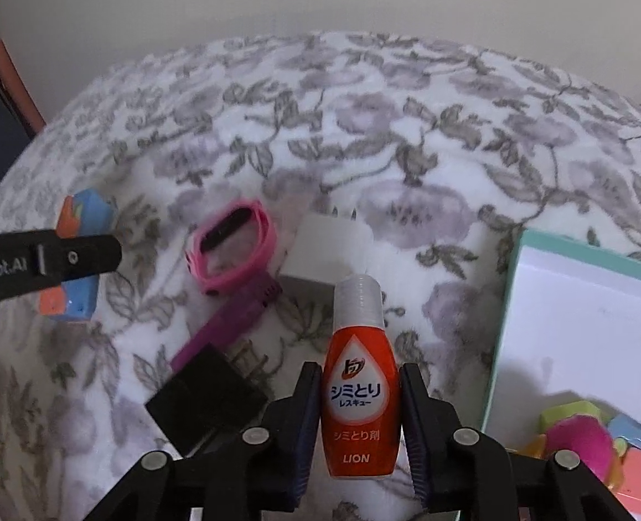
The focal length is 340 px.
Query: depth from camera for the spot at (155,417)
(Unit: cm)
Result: 14.2 cm.
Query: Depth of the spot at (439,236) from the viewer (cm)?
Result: It's about 19.9 cm away.
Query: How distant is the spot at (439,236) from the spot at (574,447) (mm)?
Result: Around 143 mm.
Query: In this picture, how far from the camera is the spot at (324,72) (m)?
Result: The camera is 0.332 m from the spot at (324,72).
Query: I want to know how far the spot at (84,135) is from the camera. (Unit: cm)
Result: About 40.7 cm from the camera.
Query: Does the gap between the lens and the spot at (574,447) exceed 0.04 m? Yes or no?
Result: yes
